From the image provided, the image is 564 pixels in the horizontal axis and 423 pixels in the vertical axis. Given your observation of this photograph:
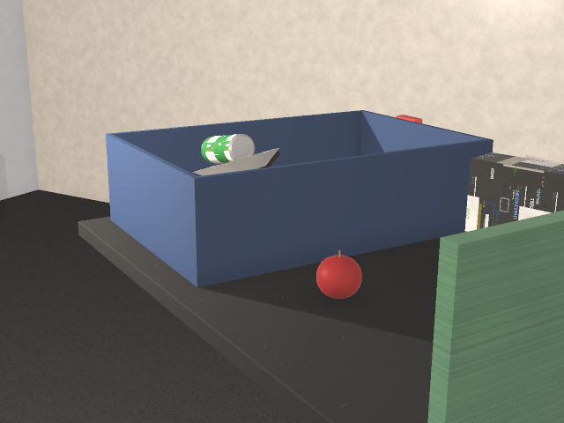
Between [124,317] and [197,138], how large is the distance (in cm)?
193.7

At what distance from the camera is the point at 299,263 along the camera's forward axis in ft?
4.095

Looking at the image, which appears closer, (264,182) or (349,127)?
(264,182)

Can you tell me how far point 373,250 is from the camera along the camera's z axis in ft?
4.342

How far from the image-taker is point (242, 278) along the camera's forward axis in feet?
3.931

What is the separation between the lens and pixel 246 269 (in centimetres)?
119.8

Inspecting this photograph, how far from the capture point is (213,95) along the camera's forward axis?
441.1 cm

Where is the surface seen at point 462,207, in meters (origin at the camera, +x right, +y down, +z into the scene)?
(0.331, -0.007, 1.409)

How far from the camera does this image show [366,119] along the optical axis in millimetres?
1715

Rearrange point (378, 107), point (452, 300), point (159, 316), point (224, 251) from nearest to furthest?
point (452, 300), point (224, 251), point (159, 316), point (378, 107)

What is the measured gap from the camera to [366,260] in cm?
127.9

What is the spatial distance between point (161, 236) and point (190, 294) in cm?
16.4

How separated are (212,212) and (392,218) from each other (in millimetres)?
349

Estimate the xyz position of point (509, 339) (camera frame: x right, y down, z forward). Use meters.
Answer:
(0.194, 0.109, 0.654)

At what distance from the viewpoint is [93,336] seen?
312.5cm

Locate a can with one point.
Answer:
(227,148)

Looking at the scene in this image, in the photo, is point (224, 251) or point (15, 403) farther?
point (15, 403)

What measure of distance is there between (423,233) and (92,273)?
271.9cm
